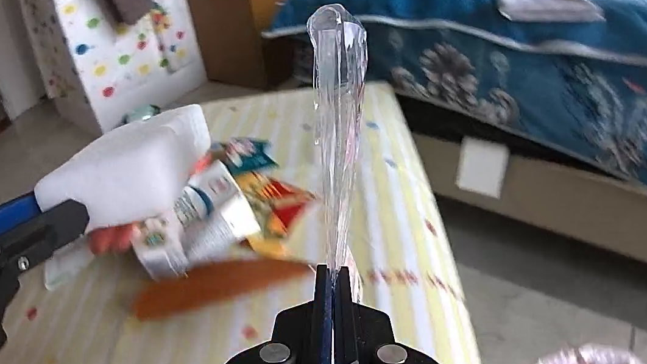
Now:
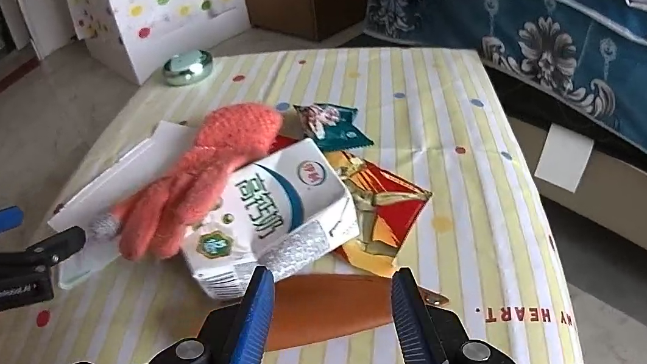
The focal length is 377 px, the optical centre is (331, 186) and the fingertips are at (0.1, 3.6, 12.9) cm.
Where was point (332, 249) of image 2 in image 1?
[239, 240]
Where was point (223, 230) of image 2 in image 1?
[160, 230]
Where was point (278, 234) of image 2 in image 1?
[197, 230]
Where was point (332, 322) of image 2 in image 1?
[236, 289]
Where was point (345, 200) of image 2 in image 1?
[243, 202]
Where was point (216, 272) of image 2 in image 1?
[155, 257]
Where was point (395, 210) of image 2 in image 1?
[287, 209]
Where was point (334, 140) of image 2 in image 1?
[248, 166]
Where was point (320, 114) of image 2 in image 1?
[236, 146]
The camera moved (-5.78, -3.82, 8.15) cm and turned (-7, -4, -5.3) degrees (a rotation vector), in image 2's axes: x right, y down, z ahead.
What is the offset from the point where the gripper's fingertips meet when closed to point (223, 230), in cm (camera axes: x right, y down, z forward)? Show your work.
In image 1: (160, 230)
Lens distortion: significant, but it mostly cancels in the depth
With the camera's turn undone = (160, 230) rotated by (7, 4, 5.3) degrees = (190, 169)
Parallax in y = 169 − 230 = -61 px
Pixels from centre = 169 − 186 = -17 px
Depth = (focal length × move down − pixels from centre × move ahead) ÷ parallax = (377 × (-3.82) − (-17) × 8.15) ÷ (-61) = (-1440.14 − (-138.55)) ÷ (-61) = -1301.59 ÷ (-61) = 21.3 cm
Right of the camera ≈ -6.3 cm
Down from the camera ≈ 2.5 cm
From the fingertips = (right, down, depth) − fingertips = (-6.3, 2.5, 21.3) − (0.1, 3.6, 12.9) = (-6.4, -1.1, 8.4) cm
Is that point where the fingertips would close? no
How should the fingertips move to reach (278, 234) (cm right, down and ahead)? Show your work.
In image 1: (197, 230)
Lens distortion: small
With the camera's turn undone = (197, 230) rotated by (7, 4, 5.3) degrees = (225, 172)
Parallax in y = 172 − 234 = -62 px
Pixels from centre = 172 − 186 = -14 px
Depth = (focal length × move down − pixels from centre × move ahead) ÷ parallax = (377 × (-3.82) − (-14) × 8.15) ÷ (-62) = (-1440.14 − (-114.1)) ÷ (-62) = -1326.04 ÷ (-62) = 21.4 cm
Right of the camera = (x − centre x) × depth ÷ focal length = (278 − 331) × 21.4 ÷ 377 = -3.0 cm
Down from the camera = (y − centre y) × depth ÷ focal length = (234 − 186) × 21.4 ÷ 377 = 2.7 cm
From the fingertips = (right, down, depth) − fingertips = (-3.0, 2.7, 21.4) − (0.1, 3.6, 12.9) = (-3.1, -0.9, 8.5) cm
Is that point where the fingertips would close? no
